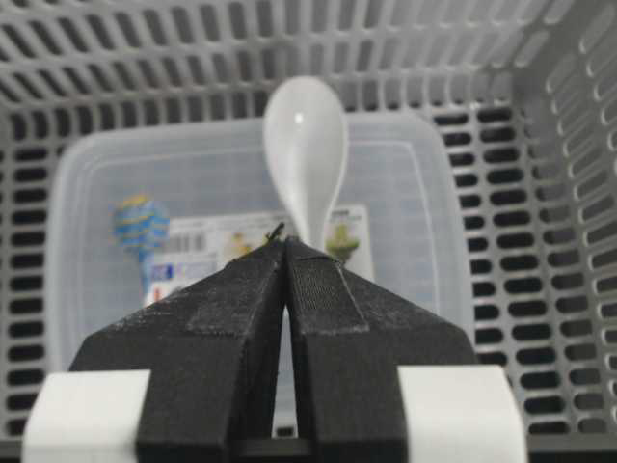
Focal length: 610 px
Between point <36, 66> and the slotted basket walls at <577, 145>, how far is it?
approx 334 millimetres
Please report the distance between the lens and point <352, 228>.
Looks like 315 millimetres.
